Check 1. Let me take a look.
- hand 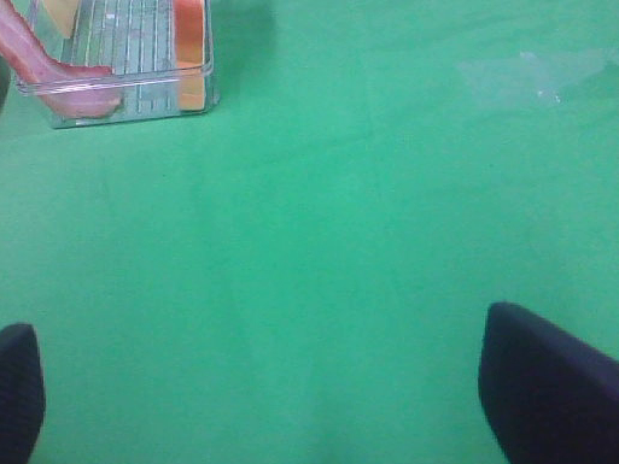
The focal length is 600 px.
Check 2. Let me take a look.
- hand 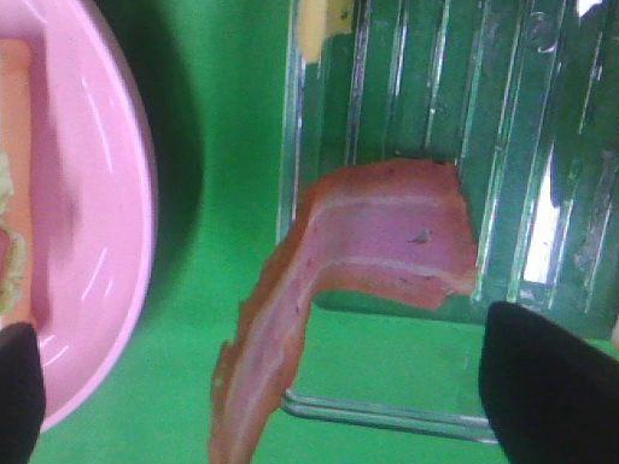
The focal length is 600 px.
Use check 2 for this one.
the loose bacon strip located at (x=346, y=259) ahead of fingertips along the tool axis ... 7.4 centimetres
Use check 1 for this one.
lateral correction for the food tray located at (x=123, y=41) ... left
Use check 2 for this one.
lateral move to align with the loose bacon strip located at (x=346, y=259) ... 3.3 centimetres right
